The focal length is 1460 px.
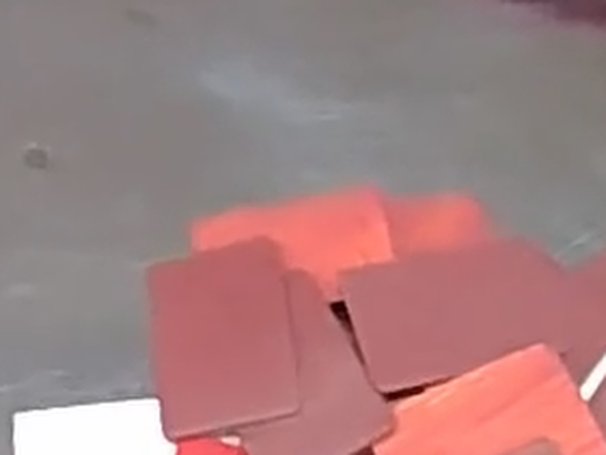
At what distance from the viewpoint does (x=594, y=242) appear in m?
0.39

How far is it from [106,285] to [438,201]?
0.299ft

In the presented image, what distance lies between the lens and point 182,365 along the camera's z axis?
14.44 inches

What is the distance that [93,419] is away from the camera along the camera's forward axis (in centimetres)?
36.0

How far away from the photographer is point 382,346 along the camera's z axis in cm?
36.4

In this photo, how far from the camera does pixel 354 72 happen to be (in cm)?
42.1

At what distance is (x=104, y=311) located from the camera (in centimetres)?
37.7

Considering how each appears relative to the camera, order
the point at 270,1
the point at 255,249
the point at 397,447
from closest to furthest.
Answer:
the point at 397,447
the point at 255,249
the point at 270,1

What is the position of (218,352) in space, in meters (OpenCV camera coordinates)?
(-0.021, 0.032, 0.368)

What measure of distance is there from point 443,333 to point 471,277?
20 millimetres

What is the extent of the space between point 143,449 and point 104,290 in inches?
1.87

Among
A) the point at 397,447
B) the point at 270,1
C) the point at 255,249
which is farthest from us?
the point at 270,1

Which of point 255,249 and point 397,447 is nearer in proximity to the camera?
point 397,447

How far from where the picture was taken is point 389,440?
1.151ft

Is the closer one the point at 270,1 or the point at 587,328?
the point at 587,328

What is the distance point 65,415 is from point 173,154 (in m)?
0.08

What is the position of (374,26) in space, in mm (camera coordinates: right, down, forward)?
(21, -59, 433)

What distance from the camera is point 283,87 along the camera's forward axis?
1.376 ft

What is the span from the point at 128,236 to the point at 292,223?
0.04m

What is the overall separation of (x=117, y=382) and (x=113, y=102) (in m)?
0.09

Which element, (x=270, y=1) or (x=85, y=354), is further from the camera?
(x=270, y=1)

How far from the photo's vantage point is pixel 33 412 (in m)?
0.36

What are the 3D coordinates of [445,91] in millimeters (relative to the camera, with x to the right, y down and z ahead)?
(41, -39, 416)
